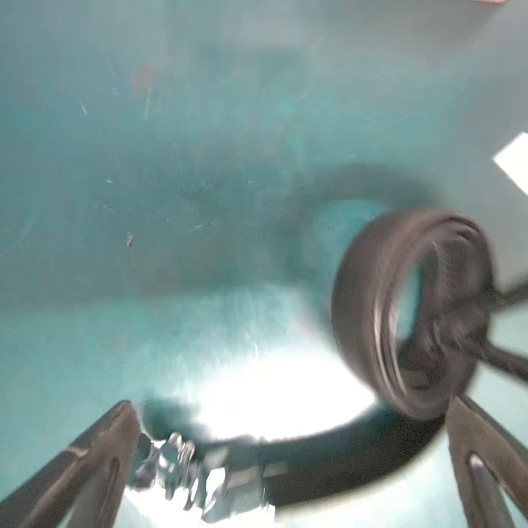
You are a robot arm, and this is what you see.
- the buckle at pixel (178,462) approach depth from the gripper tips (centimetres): 4.8
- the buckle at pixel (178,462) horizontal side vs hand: left
